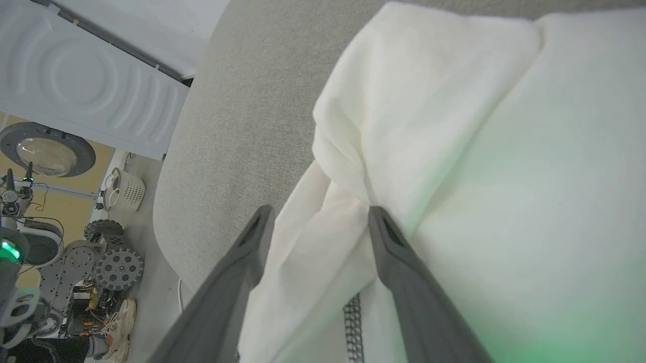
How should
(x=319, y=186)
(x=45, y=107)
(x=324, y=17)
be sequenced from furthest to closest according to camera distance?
(x=45, y=107) → (x=324, y=17) → (x=319, y=186)

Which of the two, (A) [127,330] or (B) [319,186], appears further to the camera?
(A) [127,330]

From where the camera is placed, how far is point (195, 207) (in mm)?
273

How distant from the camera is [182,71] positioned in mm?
1266

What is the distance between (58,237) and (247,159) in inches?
57.93

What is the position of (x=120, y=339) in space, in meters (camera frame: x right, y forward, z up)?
(-0.977, 1.159, -0.769)

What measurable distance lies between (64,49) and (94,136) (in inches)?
15.27

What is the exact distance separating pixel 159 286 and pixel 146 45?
3.619 feet

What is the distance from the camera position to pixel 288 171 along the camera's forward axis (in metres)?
0.19

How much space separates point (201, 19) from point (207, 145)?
0.73 m

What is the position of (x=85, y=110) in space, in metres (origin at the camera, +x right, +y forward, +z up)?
(-1.106, 1.118, 0.332)

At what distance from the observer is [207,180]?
0.876 ft

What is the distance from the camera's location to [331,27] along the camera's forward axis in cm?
20.3

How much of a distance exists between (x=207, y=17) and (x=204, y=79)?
57.2 cm

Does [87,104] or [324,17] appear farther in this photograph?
[87,104]

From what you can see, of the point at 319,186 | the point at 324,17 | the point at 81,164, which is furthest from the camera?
the point at 81,164

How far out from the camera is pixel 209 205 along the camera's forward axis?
252 millimetres

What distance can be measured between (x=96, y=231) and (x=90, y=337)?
2.081ft

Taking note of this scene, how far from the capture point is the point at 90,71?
109.1 cm

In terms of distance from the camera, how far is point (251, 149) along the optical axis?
0.745 feet

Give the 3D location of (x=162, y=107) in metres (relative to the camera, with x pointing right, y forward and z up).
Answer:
(-0.869, 1.339, 0.403)

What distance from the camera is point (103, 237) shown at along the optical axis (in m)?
1.41
